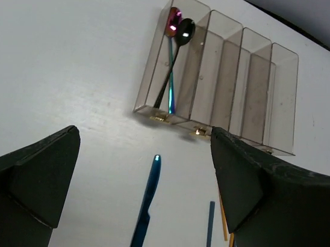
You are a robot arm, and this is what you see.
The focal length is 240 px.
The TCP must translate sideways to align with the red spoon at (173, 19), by 43 mm to the right.
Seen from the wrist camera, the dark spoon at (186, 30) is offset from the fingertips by 70 mm to the right.
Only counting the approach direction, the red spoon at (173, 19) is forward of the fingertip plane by 329 mm.
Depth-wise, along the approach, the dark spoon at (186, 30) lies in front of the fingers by 322 mm.
